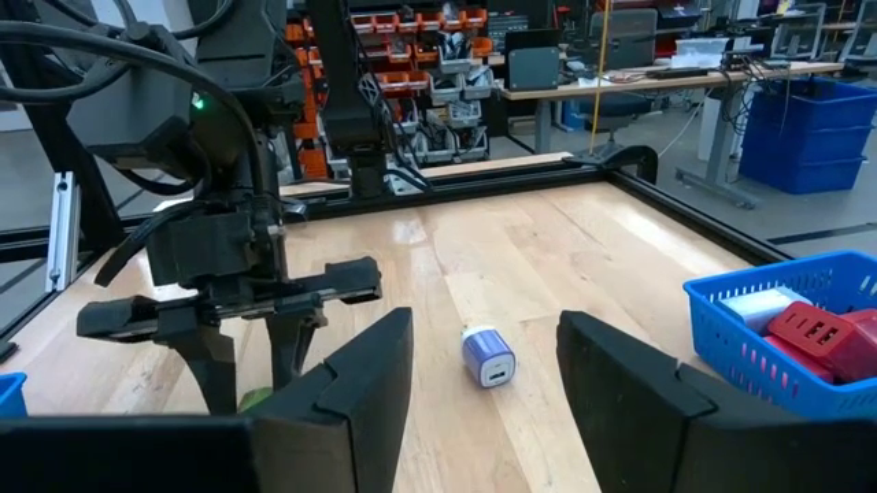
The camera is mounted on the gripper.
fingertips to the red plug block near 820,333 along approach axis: 13 cm
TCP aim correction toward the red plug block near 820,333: right: 21 cm; down: 8 cm
